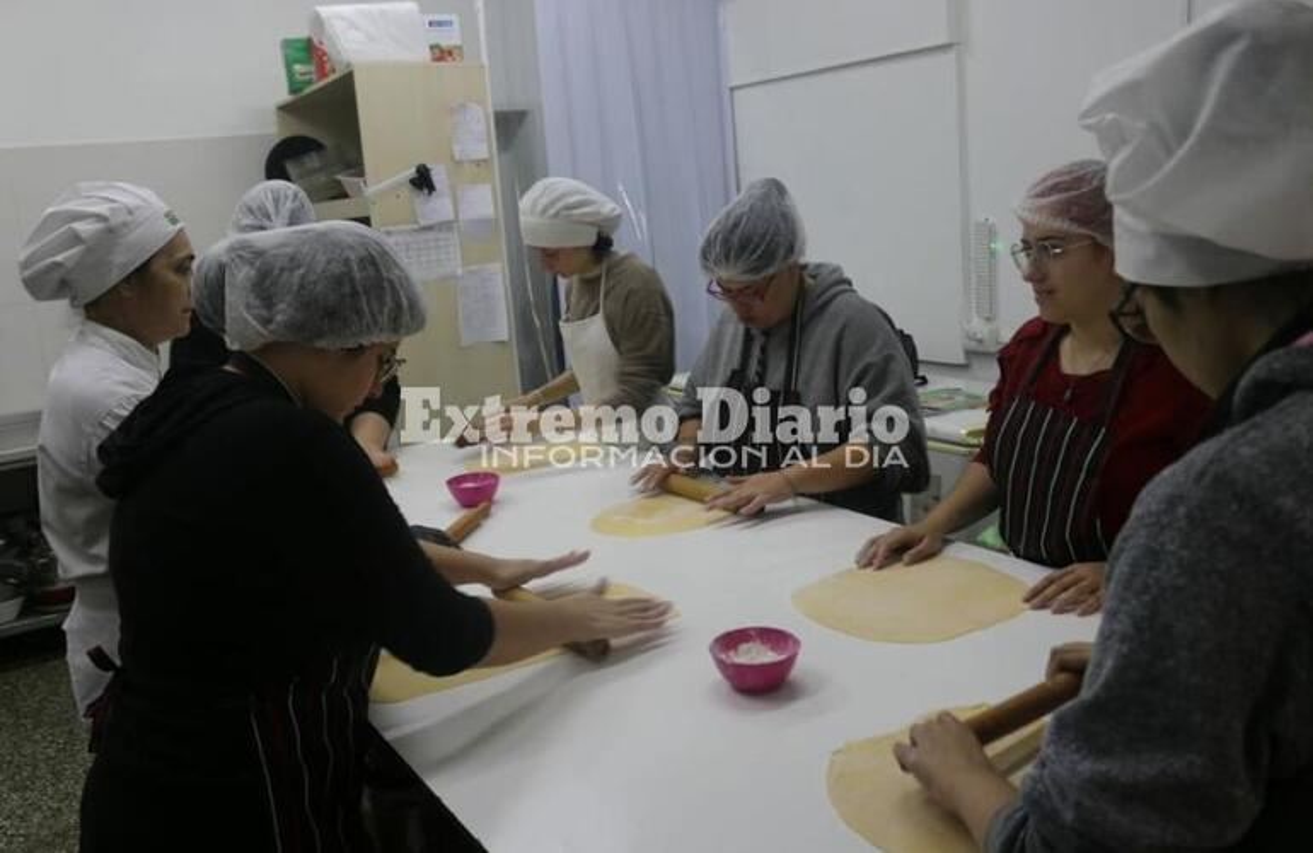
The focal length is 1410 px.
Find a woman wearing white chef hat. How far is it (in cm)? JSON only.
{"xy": [101, 381], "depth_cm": 226.6}
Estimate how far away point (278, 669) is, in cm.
173.3
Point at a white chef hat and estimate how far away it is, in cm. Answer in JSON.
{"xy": [94, 241], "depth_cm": 234.1}
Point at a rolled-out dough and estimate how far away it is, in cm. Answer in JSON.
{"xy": [422, 683], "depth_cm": 195.0}
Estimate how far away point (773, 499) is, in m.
2.487
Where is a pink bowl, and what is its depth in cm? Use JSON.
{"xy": [756, 671], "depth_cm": 179.8}
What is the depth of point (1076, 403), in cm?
218.4
